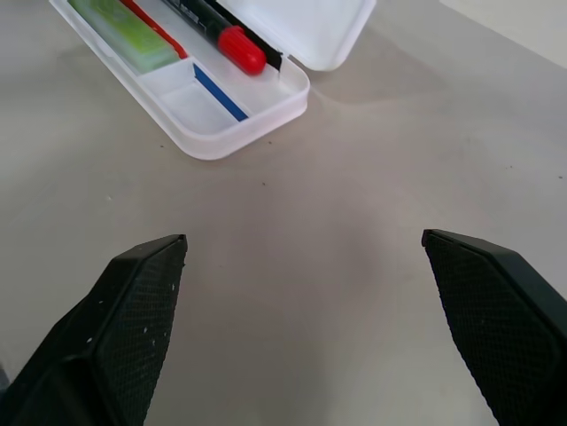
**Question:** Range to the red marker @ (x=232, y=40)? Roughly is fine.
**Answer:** 22cm.

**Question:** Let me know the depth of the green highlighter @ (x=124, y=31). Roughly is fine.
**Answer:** 21cm.

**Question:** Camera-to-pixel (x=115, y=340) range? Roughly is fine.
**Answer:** 6cm.

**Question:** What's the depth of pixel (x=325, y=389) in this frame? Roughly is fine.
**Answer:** 12cm.

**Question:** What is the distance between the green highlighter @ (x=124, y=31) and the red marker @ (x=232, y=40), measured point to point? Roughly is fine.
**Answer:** 6cm.

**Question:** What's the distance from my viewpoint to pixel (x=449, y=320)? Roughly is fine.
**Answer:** 9cm.

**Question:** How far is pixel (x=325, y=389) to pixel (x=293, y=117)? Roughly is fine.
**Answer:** 15cm.

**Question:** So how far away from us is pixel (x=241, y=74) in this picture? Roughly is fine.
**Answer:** 22cm.

